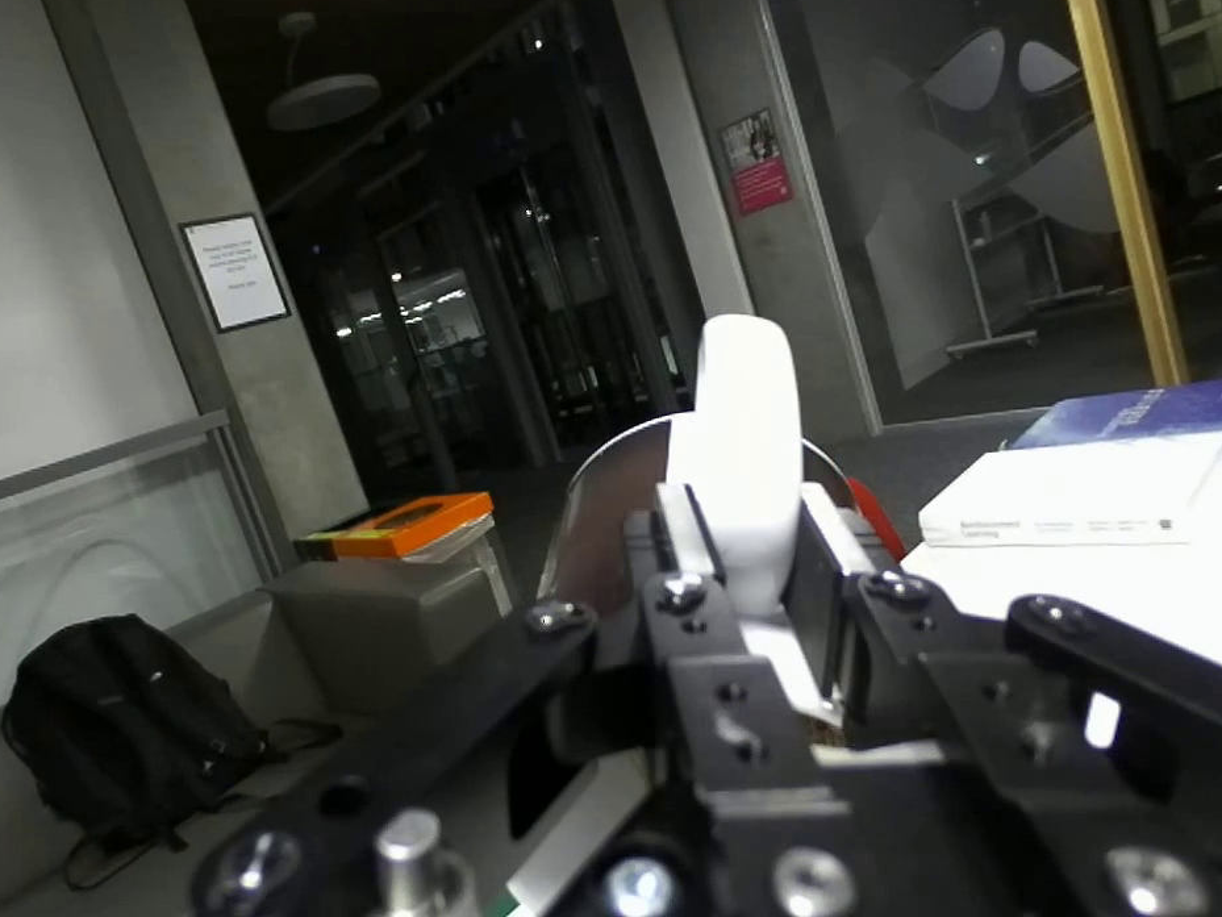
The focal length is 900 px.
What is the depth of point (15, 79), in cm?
240.4
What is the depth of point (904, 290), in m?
4.655
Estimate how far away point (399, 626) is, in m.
1.702
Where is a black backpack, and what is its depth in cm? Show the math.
Position in the image: (134, 737)
Edge pixels: (34, 650), (180, 823)
Span in pixels = √((180 - 34)² + (823 - 650)²) = 226 px
Real span ≈ 43.9 cm
Depth = focal length · real span / span in pixels = 900 · 43.9 / 226 = 174.8 cm
